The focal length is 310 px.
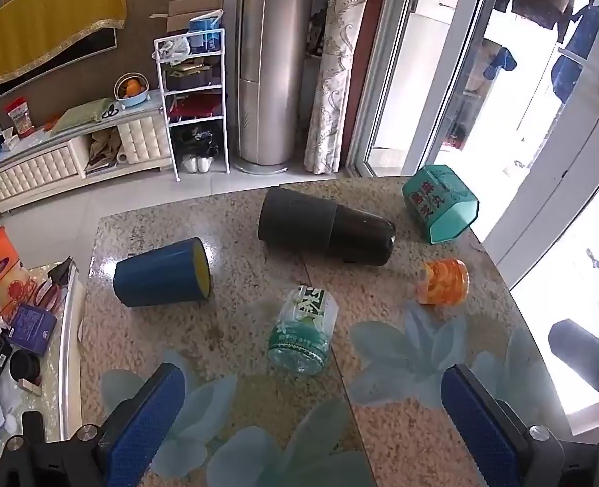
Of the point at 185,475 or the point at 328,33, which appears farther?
the point at 328,33

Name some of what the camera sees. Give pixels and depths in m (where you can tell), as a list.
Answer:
- orange cup (442,282): 0.355 m
- teal hexagonal cup (440,204): 0.414 m
- glass balcony door (550,146)
- speckled table (234,447): 0.264 m
- green-printed clear cup (303,332)
- big black tumbler (327,226): 0.382 m

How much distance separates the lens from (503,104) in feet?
4.675

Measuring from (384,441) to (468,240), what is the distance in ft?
1.217

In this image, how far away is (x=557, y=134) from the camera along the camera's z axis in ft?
1.659

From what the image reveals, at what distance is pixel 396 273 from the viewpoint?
425mm

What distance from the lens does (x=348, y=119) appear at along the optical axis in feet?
5.230

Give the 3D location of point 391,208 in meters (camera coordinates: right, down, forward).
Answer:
(0.157, -0.062, 0.515)

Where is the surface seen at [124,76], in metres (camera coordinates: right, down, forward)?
(-0.992, -0.971, 1.354)

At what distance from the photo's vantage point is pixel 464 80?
852mm

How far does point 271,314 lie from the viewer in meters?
0.371

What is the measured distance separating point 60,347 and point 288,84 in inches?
57.50

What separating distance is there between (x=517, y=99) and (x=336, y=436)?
199.4 cm

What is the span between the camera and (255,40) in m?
1.215

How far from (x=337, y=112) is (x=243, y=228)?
123.0cm

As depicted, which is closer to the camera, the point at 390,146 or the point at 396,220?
the point at 396,220

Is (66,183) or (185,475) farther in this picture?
(66,183)

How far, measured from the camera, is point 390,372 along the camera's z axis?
1.083 feet
